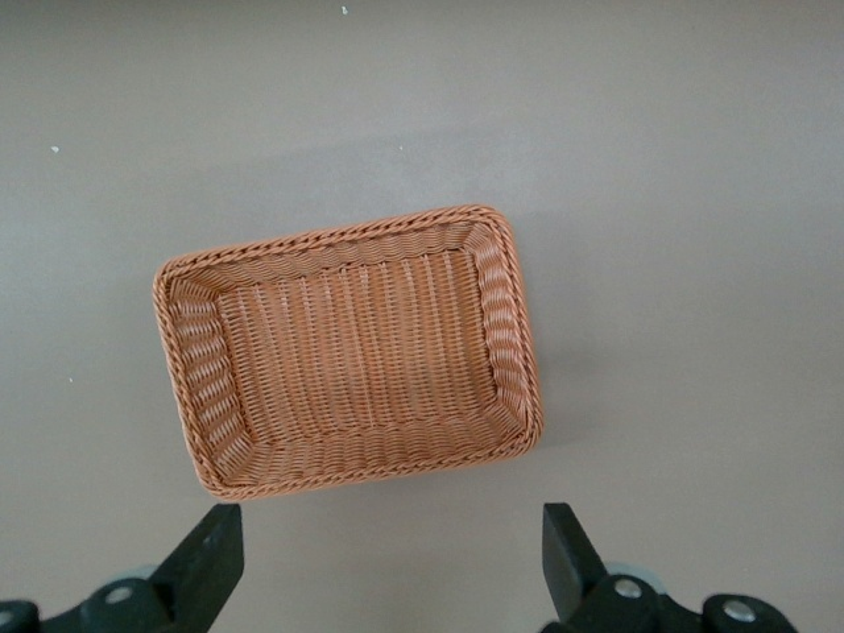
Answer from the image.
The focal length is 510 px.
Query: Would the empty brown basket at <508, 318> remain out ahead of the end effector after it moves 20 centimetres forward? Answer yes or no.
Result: yes
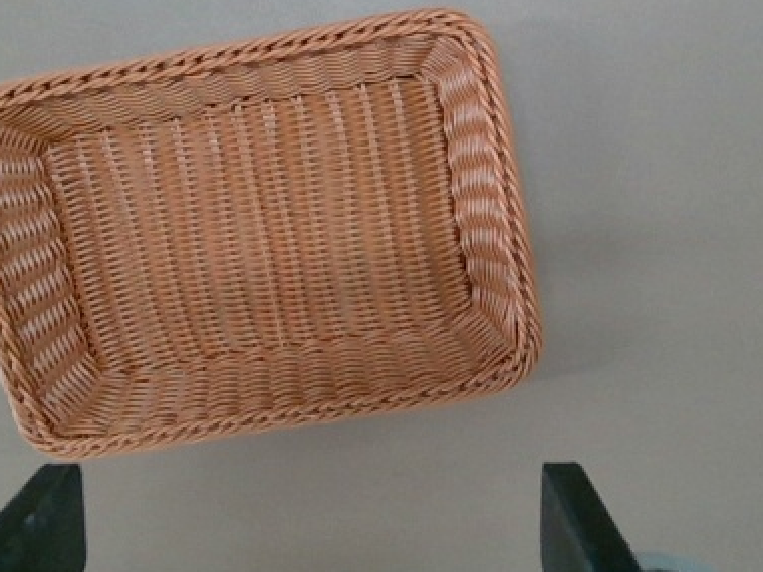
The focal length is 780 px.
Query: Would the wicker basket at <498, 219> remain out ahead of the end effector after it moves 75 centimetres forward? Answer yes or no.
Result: no
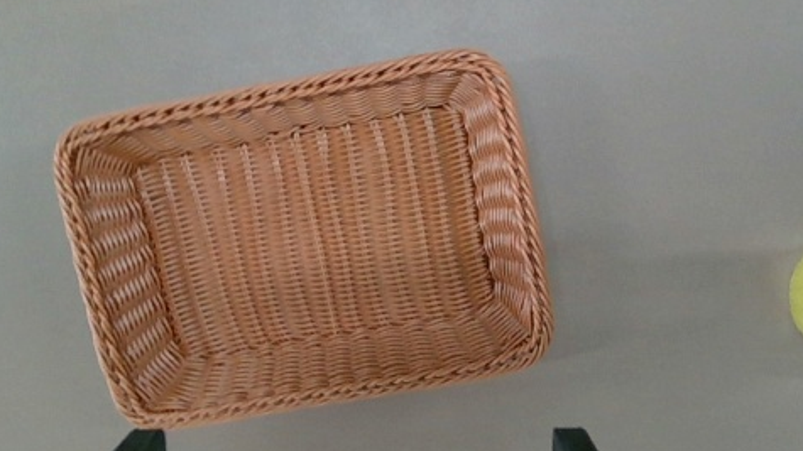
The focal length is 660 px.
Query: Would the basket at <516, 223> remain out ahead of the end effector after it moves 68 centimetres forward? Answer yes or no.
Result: no
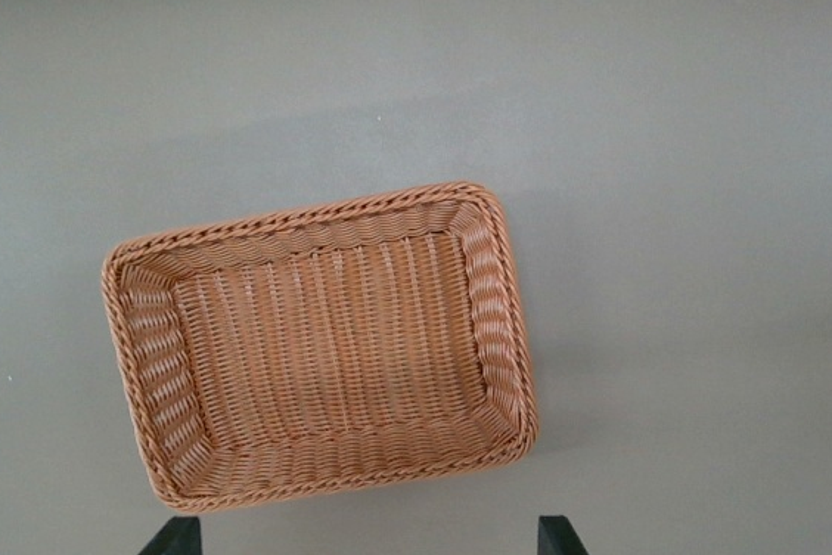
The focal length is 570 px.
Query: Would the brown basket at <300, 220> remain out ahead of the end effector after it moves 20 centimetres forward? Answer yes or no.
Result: yes
